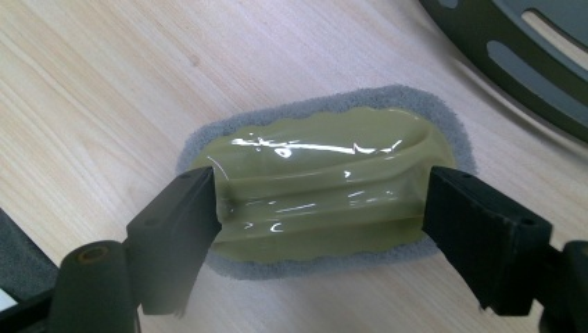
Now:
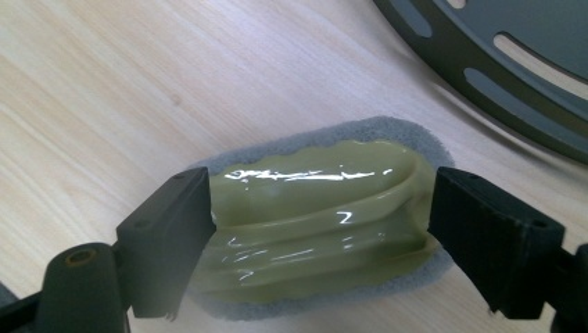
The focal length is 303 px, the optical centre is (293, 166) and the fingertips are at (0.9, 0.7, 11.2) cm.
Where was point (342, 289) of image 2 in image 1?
[346, 254]
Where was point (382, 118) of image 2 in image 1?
[397, 87]
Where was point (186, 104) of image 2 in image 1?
[204, 65]
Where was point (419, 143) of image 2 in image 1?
[433, 113]
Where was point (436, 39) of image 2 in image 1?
[460, 10]
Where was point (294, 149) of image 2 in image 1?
[307, 113]
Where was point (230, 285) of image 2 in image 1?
[237, 236]
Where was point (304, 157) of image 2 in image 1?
[316, 122]
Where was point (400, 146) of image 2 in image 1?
[413, 114]
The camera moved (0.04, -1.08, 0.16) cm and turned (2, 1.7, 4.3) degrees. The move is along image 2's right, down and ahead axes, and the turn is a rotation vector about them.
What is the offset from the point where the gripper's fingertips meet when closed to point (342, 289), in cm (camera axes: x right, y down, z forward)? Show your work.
Same point in image 1: (346, 254)
Lens distortion: small
Without the rotation = (346, 254) rotated by (-2, -1.7, -4.3) degrees = (344, 261)
Disparity in y = 261 - 289 = -28 px
Pixels from centre = 261 - 166 = 95 px
Depth = (focal length · move down - pixels from centre · move ahead) / disparity = (303 · (-1.08) - 95 · 0.16) / (-28) = (-327.24 - 15.2) / (-28) = -342.44 / (-28) = 12.2 cm
Right of the camera = (x - centre x) · depth / focal length = (342 - 293) · 12.2 / 303 = 2.0 cm
Down from the camera = (y - centre y) · depth / focal length = (289 - 166) · 12.2 / 303 = 5.0 cm
From the fingertips = (right, down, depth) - fingertips = (2.0, 5.0, 12.2) - (0.9, 0.7, 11.2) = (1.1, 4.3, 1.0) cm
Between the fingers? no
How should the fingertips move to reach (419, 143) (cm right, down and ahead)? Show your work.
Same point in image 1: (433, 113)
Lens distortion: small
Without the rotation = (433, 113) rotated by (-2, -1.7, -4.3) degrees = (418, 115)
Disparity in y = 115 - 143 = -28 px
Pixels from centre = 115 - 166 = -51 px
Depth = (focal length · move down - pixels from centre · move ahead) / disparity = (303 · (-1.08) - (-51) · 0.16) / (-28) = (-327.24 - (-8.16)) / (-28) = -319.08 / (-28) = 11.4 cm
Right of the camera = (x - centre x) · depth / focal length = (419 - 293) · 11.4 / 303 = 4.7 cm
Down from the camera = (y - centre y) · depth / focal length = (143 - 166) · 11.4 / 303 = -0.9 cm
From the fingertips = (right, down, depth) - fingertips = (4.7, -0.9, 11.4) - (0.9, 0.7, 11.2) = (3.8, -1.6, 0.2) cm
Between the fingers? maybe
